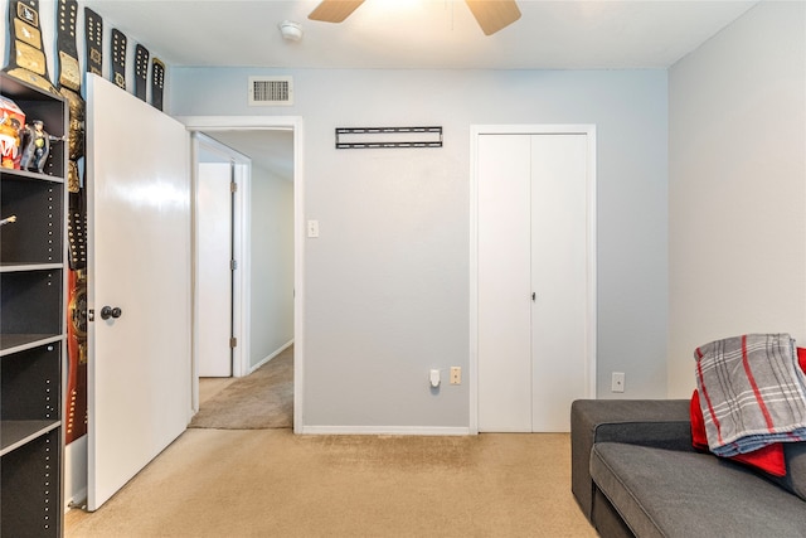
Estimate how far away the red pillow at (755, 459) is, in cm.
140.0
